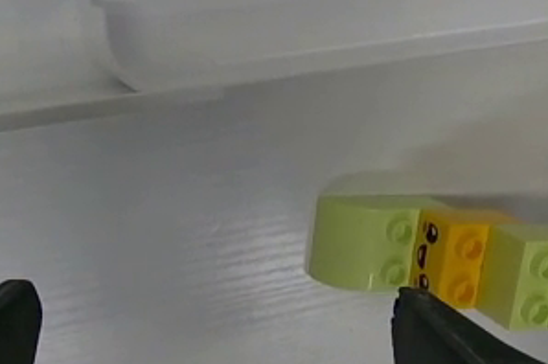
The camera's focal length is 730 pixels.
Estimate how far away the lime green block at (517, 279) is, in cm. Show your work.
True size ~ 3.7 cm
Edges: (496, 320), (547, 224)
Apparent size = sqrt((547 - 496)**2 + (320 - 224)**2) = 109 px
Depth = focal length * true size / apparent size = 730 * 3.7 / 109 = 24.8 cm
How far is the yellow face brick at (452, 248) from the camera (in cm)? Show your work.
True size ~ 2.3 cm
Edges: (418, 233), (482, 262)
Apparent size = sqrt((482 - 418)**2 + (262 - 233)**2) = 70 px
Depth = focal length * true size / apparent size = 730 * 2.3 / 70 = 24.0 cm
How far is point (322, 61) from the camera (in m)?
0.249
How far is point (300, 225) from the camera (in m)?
0.266
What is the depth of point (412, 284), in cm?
26.2
